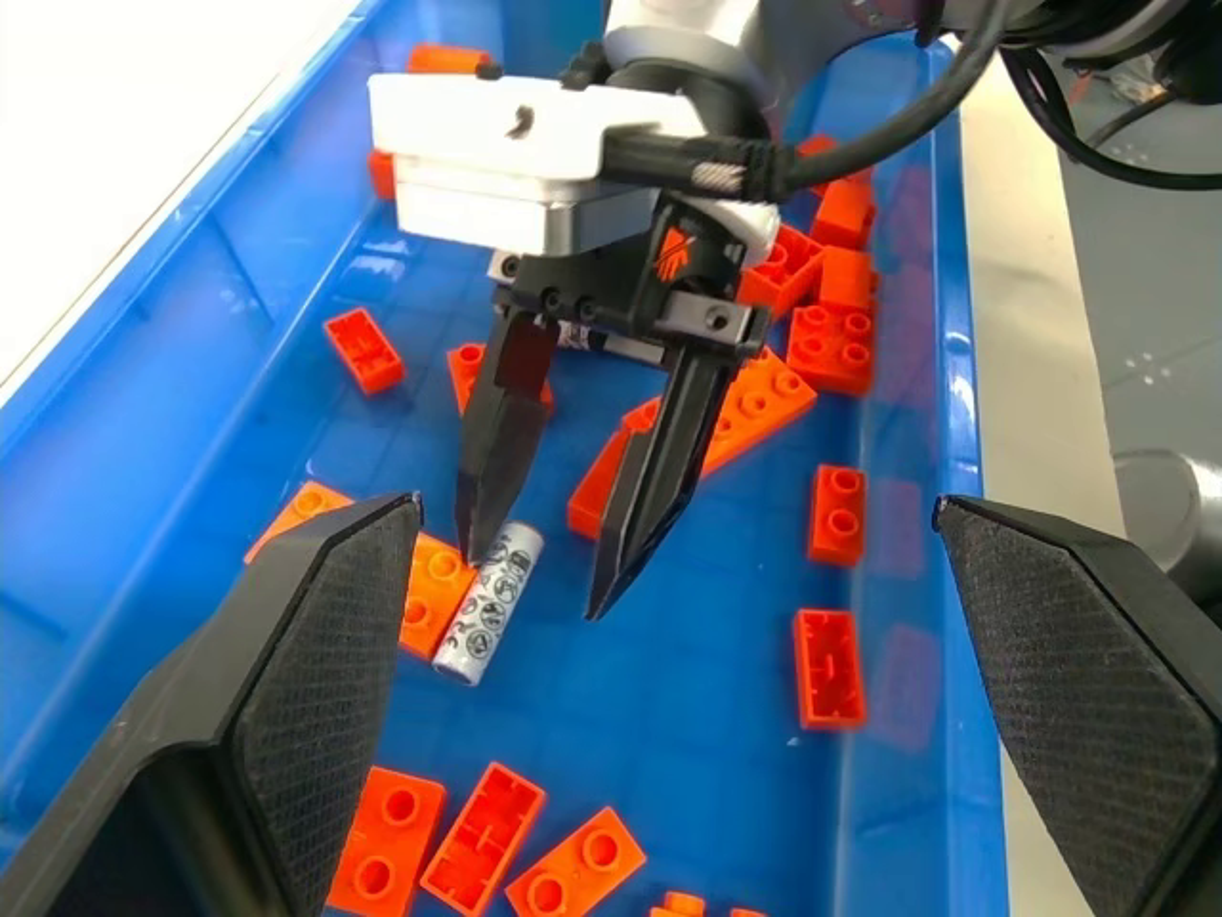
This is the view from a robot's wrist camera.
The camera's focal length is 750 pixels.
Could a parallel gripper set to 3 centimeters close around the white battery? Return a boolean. True
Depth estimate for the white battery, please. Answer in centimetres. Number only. 20.1
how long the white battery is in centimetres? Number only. 4.7
